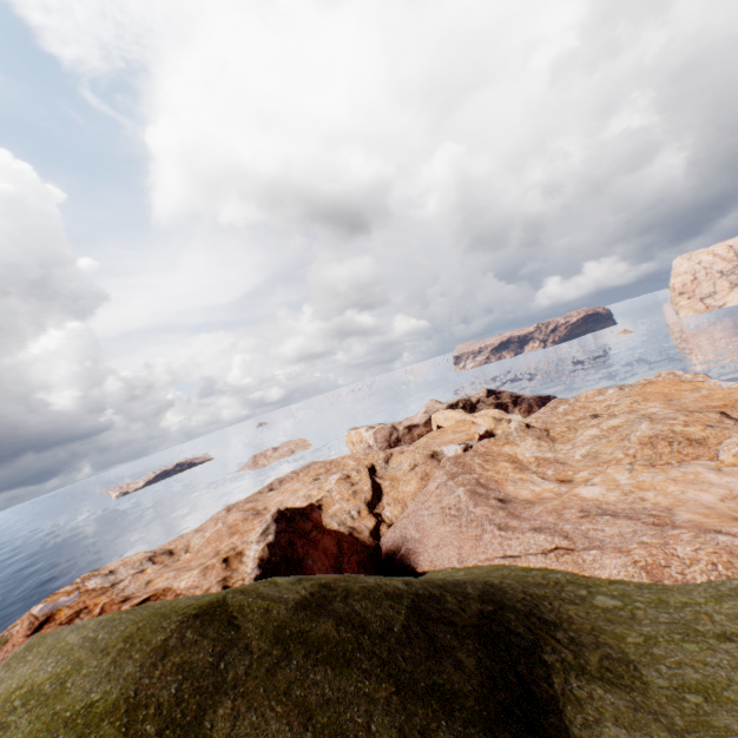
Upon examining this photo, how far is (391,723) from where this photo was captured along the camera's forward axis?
7946 millimetres

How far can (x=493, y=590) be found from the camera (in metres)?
16.4

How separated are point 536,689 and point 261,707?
7.36 meters

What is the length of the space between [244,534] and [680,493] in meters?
31.3

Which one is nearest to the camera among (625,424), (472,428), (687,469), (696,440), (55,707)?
(55,707)

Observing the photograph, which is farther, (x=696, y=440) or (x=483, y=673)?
(x=696, y=440)

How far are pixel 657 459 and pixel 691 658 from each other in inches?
934

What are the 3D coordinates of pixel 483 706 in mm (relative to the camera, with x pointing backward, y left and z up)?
(-8925, -2704, -7983)

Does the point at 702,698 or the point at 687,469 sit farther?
the point at 687,469

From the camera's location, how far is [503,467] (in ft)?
133

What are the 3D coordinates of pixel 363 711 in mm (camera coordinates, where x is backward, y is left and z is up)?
(-8053, 113, -7310)

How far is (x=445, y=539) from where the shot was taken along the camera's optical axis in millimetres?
32598

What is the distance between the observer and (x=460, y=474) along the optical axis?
39.9 m

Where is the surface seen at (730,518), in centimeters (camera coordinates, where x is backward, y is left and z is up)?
(-2087, -1989, -830)

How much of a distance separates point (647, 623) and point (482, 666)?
921 cm

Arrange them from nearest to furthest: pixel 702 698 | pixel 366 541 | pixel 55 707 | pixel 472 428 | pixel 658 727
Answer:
pixel 55 707, pixel 658 727, pixel 702 698, pixel 366 541, pixel 472 428

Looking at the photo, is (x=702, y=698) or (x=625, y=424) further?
(x=625, y=424)

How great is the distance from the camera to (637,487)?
27.2m

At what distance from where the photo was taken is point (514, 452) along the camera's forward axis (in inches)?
1768

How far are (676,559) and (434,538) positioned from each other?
18216 millimetres

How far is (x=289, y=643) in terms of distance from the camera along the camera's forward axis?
9295 mm

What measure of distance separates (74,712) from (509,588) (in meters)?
16.3

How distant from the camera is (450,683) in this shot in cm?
932
